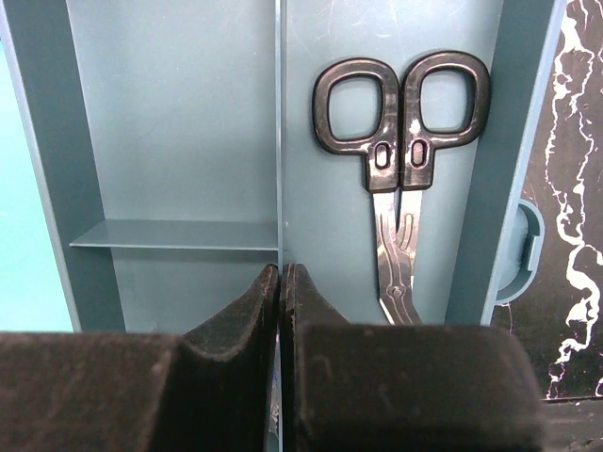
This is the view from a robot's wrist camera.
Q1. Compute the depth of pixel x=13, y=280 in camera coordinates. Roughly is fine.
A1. 21 cm.

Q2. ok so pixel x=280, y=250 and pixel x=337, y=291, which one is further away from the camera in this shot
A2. Pixel x=337, y=291.

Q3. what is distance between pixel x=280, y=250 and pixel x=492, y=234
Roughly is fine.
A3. 7 cm.

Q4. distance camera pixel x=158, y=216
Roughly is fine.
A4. 15 cm.

